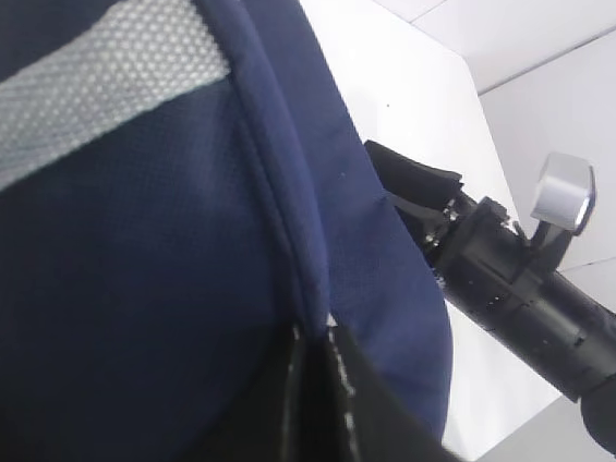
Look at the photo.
camera range to the spot at column 340, row 343 (millimetres):
105
depth of the spot at column 62, row 194 (millimetres):
107
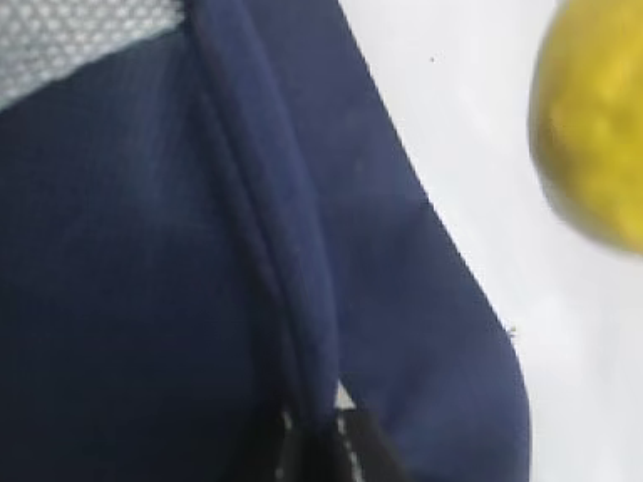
camera range to the spot at column 382, row 467 (millimetres):
97
depth of the spot at column 268, row 481 (millimetres):
93
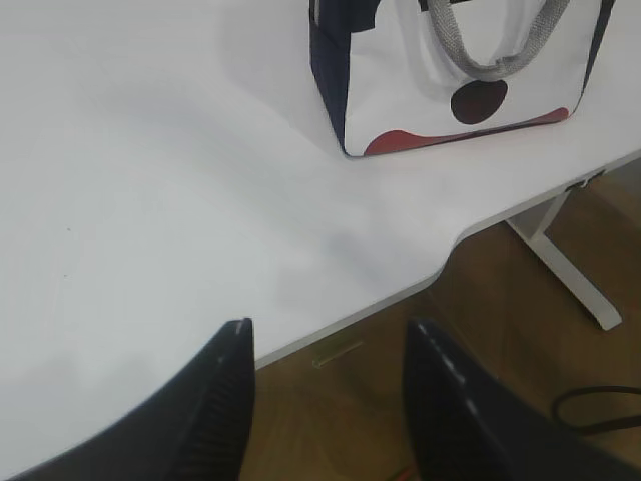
camera range to the spot at column 395, row 451 (millimetres):
1035
depth of the spot at column 592, row 244 (millimetres):
1400
